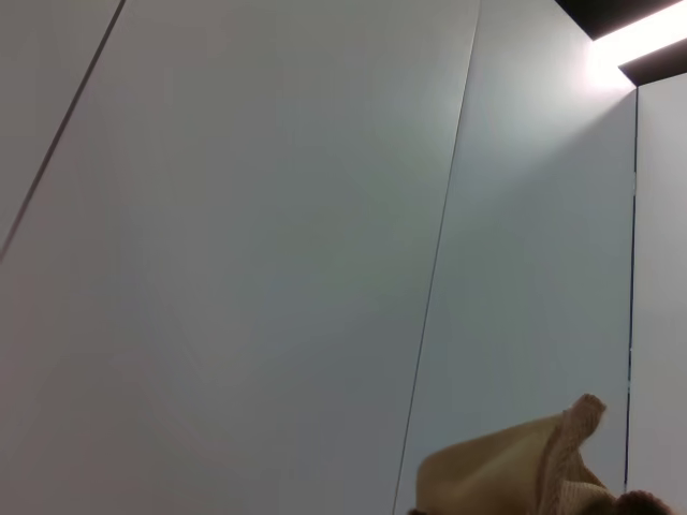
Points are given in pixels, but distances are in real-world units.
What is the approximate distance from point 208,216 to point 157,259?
0.06m

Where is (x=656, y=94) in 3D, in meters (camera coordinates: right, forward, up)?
(0.541, 1.117, 0.280)

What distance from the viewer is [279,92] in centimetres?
62.7

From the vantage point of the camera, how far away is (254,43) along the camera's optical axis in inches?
24.40

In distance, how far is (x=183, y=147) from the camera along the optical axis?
54.8cm

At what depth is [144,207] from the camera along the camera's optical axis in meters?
0.52

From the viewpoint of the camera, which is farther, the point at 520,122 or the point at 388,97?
the point at 520,122

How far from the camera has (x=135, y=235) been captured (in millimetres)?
507

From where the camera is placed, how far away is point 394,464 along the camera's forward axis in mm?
623

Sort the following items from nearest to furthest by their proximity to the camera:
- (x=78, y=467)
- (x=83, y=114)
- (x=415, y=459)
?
(x=78, y=467) < (x=83, y=114) < (x=415, y=459)

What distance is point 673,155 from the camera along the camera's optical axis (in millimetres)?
1036

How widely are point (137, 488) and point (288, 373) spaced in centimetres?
15.5

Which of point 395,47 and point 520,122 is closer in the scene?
point 395,47

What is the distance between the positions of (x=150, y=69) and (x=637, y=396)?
2.434 ft

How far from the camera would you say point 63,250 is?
0.47 meters

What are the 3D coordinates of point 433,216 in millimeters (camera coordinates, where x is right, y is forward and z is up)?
(109, 738, 50)

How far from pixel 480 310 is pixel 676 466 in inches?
13.07

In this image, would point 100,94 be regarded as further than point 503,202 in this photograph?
No

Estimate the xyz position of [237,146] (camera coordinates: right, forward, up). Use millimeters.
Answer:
(-88, 583, 102)

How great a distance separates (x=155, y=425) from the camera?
487mm

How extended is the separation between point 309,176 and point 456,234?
0.710 ft

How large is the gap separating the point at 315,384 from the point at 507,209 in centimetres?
38.2

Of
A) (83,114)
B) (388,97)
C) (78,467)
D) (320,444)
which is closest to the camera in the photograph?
(78,467)
